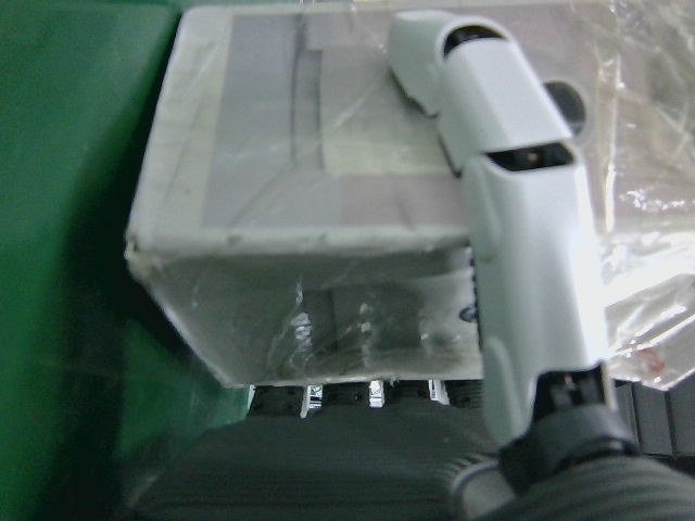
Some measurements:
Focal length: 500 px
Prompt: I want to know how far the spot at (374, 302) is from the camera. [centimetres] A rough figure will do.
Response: 10 cm

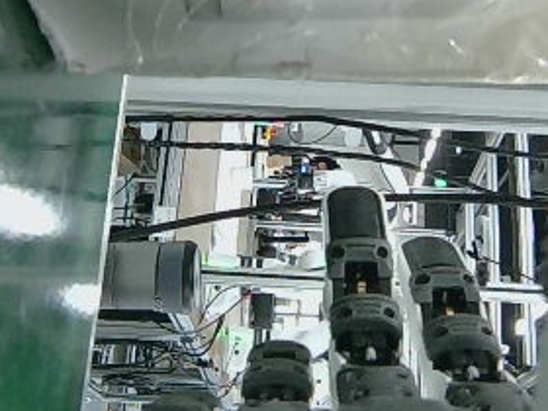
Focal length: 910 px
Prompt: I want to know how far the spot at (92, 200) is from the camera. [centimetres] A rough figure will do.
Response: 26 cm

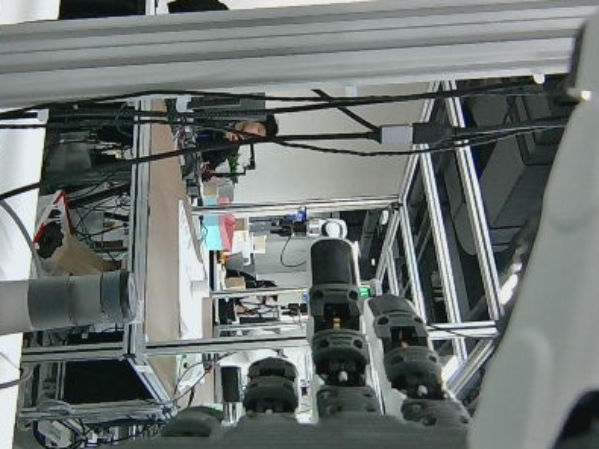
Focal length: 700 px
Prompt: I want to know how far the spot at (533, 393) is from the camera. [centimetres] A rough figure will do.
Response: 8 cm

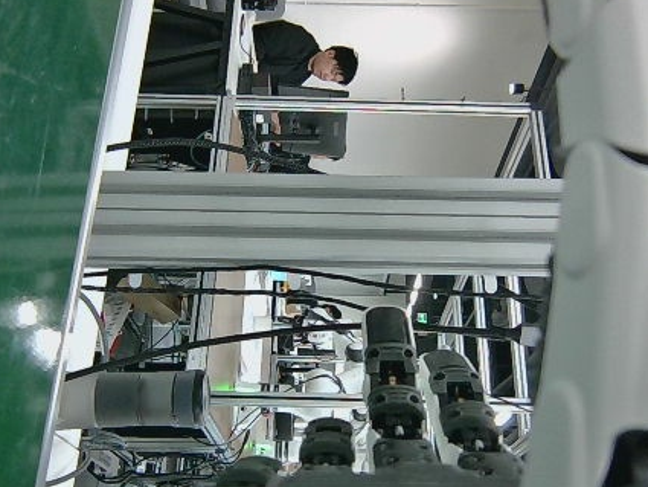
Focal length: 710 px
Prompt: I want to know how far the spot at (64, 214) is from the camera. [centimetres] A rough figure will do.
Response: 27 cm

